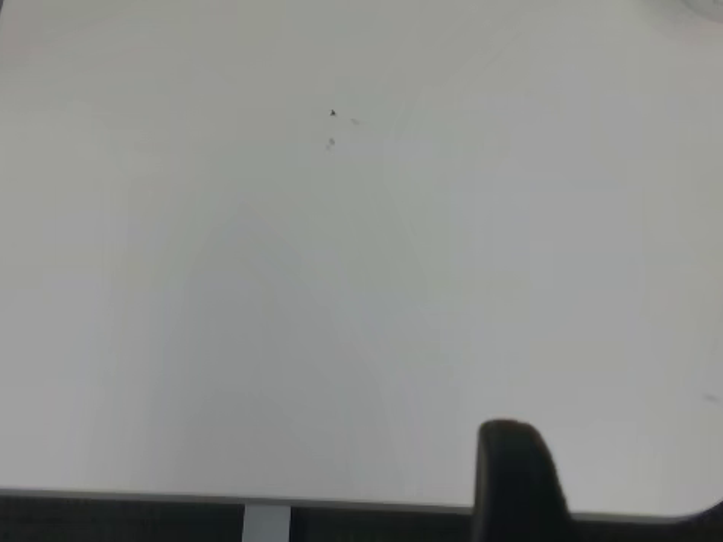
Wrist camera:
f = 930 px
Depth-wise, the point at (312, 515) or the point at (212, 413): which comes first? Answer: The point at (212, 413)
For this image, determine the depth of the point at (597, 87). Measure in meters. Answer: 0.588 m
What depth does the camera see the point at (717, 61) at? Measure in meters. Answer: 0.594 m
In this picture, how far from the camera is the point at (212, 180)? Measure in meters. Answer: 0.562 m
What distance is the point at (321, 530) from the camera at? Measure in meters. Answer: 1.316 m
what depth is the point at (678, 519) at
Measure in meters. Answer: 0.474 m
